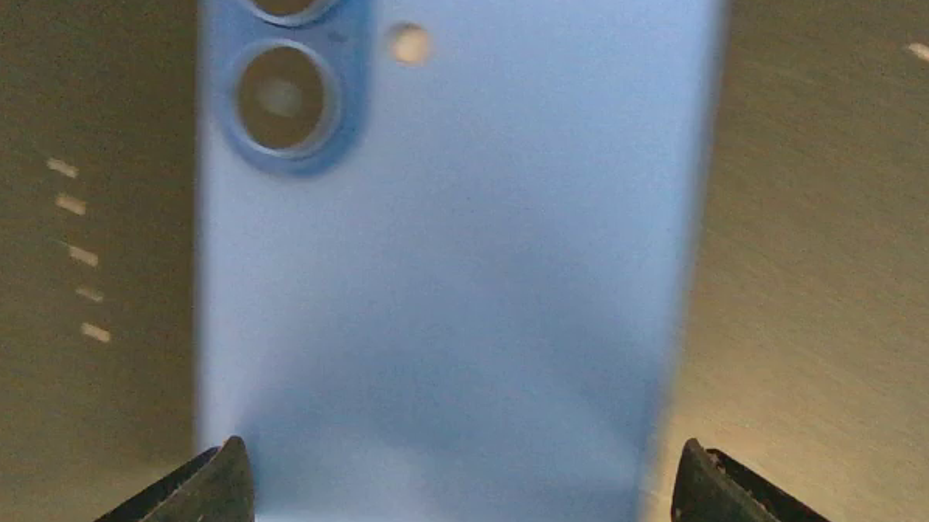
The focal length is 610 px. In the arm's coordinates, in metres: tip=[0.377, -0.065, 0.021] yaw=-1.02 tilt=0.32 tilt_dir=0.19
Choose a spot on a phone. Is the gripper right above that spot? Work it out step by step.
Phone: pixel (455, 87)
Going straight down, the gripper lands at: (463, 476)
Offset right in the picture ≈ -0.002 m
Offset up in the picture ≈ 0.060 m
Picture right, in the arm's axes = (cos(yaw), sin(yaw)) = (cos(-1.02), sin(-1.02)) = (0.523, -0.852)
Picture up, in the arm's axes = (-sin(yaw), cos(yaw)) = (0.852, 0.523)
Move = offset right × picture right + offset up × picture up = -0.002 × (0.523, -0.852) + 0.060 × (0.852, 0.523) = (0.050, 0.033) m
New position = tip + move = (0.377, -0.065) + (0.050, 0.033) = (0.427, -0.032) m
Length of the move = √(0.050² + 0.033²) = 0.060 m
Lined up (within 0.02 m)? 0.060 ≥ 0.02, so no
